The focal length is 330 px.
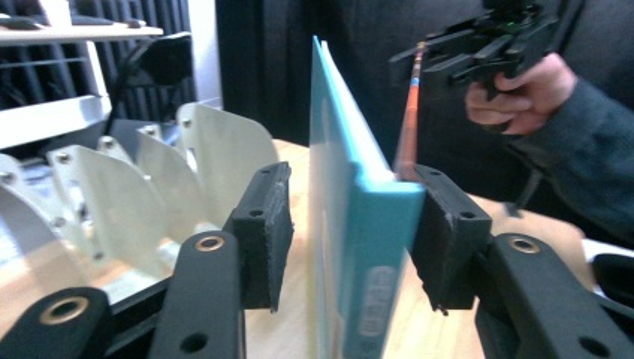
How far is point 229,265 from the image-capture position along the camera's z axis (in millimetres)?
64

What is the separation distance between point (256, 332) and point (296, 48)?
146.2 cm

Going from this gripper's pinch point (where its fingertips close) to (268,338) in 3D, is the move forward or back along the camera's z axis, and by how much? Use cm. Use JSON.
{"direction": "forward", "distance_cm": 19.2}

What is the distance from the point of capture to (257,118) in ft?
5.412

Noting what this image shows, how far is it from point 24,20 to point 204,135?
1.298m

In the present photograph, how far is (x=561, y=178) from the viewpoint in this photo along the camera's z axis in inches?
15.22

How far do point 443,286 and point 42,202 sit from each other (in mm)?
345

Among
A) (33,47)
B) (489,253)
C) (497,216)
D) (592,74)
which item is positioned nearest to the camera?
(489,253)

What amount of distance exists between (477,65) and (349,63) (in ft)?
3.972

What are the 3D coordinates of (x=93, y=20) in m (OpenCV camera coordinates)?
(-1.024, -0.731, 1.474)

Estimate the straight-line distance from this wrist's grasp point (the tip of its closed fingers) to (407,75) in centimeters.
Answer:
22.0

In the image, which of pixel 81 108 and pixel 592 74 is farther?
pixel 81 108

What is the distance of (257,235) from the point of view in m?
0.076

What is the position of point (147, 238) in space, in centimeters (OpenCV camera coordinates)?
(-17.2, 5.9, 32.7)

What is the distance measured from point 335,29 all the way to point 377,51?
0.217 metres

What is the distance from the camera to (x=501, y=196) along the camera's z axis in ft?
3.837

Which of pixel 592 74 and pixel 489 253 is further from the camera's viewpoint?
pixel 592 74

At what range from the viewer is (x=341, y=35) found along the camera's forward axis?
4.496 feet

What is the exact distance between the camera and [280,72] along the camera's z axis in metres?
1.594

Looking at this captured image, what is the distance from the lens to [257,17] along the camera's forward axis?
4.806ft

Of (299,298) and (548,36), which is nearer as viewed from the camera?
(548,36)

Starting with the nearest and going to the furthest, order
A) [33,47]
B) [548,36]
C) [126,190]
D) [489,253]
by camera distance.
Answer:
[489,253] < [548,36] < [126,190] < [33,47]

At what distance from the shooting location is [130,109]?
6.637ft

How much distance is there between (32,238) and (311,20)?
1421 millimetres

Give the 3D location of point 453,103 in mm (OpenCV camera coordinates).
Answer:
(478, -266, 1132)

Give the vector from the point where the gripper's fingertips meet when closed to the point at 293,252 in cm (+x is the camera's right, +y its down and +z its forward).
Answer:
(-4.0, 8.5, 30.5)

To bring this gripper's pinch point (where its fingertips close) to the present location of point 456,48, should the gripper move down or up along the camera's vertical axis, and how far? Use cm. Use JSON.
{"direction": "up", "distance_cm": 13.1}
